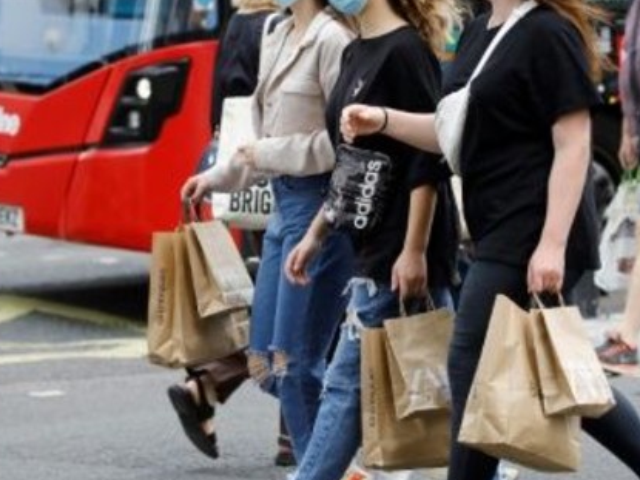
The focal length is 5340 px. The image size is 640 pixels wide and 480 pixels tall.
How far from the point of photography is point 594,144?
26.9 meters

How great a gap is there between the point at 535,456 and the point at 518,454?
44mm

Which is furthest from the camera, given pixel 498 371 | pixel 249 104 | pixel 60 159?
pixel 60 159

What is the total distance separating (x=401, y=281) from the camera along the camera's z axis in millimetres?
13944

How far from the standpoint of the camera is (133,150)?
25.8 metres

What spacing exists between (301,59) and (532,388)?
261 cm

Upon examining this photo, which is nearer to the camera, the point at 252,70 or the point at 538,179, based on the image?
the point at 538,179

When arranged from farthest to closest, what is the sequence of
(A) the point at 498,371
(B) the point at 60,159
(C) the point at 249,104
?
(B) the point at 60,159 → (C) the point at 249,104 → (A) the point at 498,371

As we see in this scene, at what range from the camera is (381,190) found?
13937 mm

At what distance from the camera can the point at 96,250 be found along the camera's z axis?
3326 centimetres

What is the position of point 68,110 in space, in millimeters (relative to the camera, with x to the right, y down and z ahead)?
(-1239, -639, 26351)

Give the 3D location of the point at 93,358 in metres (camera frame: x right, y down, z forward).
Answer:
(-1.00, 0.53, 23.68)

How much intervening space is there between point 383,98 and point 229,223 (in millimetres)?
4469

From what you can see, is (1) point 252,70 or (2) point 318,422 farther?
(1) point 252,70

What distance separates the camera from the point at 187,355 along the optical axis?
54.9 feet

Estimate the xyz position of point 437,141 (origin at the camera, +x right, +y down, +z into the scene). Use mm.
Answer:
(298, -251, 13577)

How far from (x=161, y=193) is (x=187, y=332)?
895 centimetres

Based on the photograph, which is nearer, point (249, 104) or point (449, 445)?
point (449, 445)

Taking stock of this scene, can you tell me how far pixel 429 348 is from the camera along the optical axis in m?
13.8

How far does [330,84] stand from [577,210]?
1914 millimetres

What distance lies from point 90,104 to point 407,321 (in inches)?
491

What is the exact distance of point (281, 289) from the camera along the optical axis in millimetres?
15196
